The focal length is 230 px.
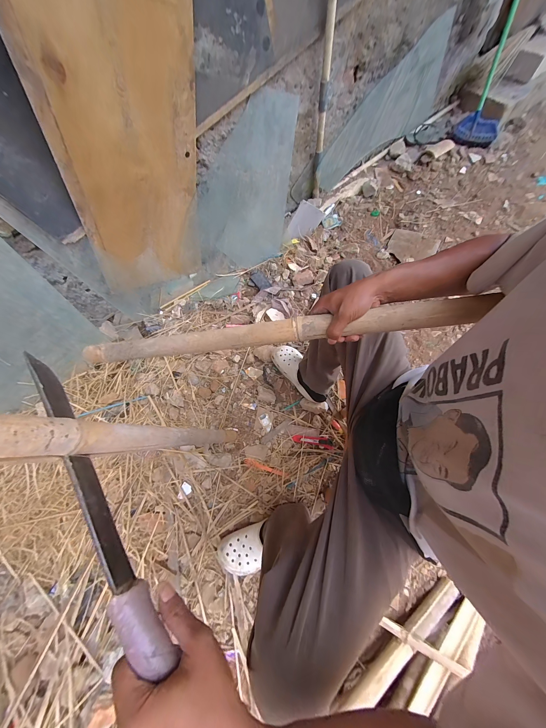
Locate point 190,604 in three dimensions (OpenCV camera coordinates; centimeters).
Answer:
(-22.7, 66.1, 64.1)

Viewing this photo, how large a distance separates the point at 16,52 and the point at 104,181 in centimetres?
23.8

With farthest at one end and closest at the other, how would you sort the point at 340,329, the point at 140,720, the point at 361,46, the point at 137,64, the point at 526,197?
the point at 526,197 → the point at 361,46 → the point at 137,64 → the point at 340,329 → the point at 140,720

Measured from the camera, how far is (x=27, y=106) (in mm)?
544

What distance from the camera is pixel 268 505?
0.740 metres

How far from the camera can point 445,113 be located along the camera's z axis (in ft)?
4.512

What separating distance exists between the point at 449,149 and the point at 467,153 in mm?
103

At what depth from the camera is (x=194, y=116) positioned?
0.707 meters

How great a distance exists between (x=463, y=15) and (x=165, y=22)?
155.5 centimetres

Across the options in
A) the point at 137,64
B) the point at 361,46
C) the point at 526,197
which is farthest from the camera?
the point at 526,197

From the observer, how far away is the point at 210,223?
971 mm

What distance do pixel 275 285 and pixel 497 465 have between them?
3.342ft

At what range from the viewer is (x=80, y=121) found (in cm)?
57.7

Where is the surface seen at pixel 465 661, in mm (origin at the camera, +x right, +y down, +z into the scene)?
(448, 692, 544)

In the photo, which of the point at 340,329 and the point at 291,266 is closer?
the point at 340,329

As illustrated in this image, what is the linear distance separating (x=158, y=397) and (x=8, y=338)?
47.8 centimetres

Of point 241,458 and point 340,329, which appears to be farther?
point 241,458

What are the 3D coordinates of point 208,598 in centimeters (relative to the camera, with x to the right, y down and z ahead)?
(-17.9, 64.7, 64.3)

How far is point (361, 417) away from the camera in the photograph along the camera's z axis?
469 millimetres

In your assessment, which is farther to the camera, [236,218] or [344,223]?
[344,223]

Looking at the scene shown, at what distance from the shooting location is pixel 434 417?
34.2 cm

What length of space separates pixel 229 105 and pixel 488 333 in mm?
1015

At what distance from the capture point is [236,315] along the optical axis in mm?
1001
